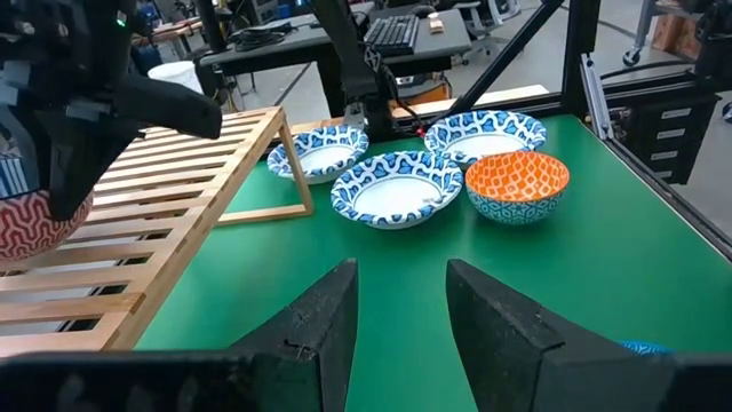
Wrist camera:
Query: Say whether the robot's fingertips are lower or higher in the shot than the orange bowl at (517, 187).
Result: lower
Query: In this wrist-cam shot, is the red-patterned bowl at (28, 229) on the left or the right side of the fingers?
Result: left
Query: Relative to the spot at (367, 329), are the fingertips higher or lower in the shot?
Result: higher
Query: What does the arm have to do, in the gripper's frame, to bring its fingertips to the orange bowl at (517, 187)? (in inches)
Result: right by 7 inches; down by 3 inches; forward by 15 inches
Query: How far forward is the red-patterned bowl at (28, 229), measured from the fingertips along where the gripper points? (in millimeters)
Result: around 117 millimeters
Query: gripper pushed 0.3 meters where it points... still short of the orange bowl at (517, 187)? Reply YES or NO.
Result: YES
